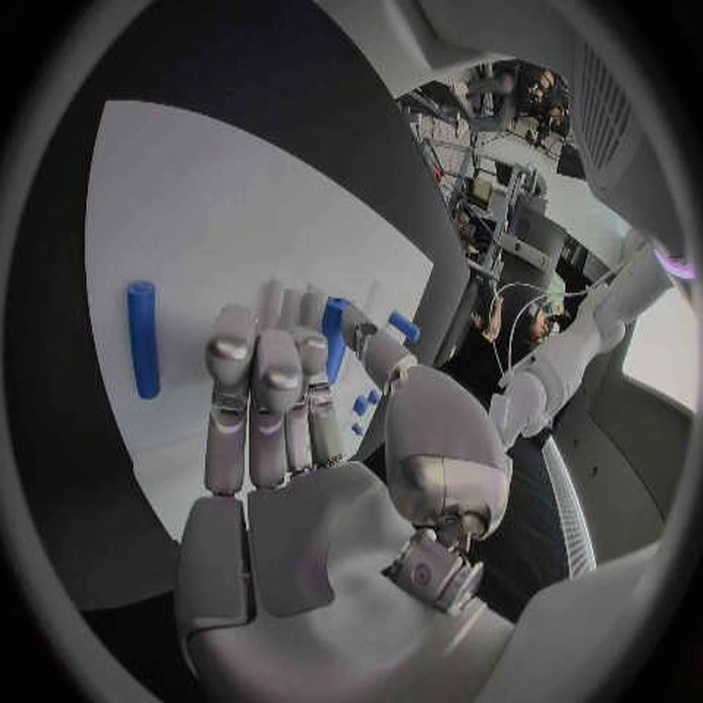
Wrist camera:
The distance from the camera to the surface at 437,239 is 29.8 cm.
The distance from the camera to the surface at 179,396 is 10.9 cm.
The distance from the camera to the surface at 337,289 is 18.1 cm.
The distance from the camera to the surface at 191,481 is 13.8 cm.
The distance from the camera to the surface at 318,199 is 12.8 cm.
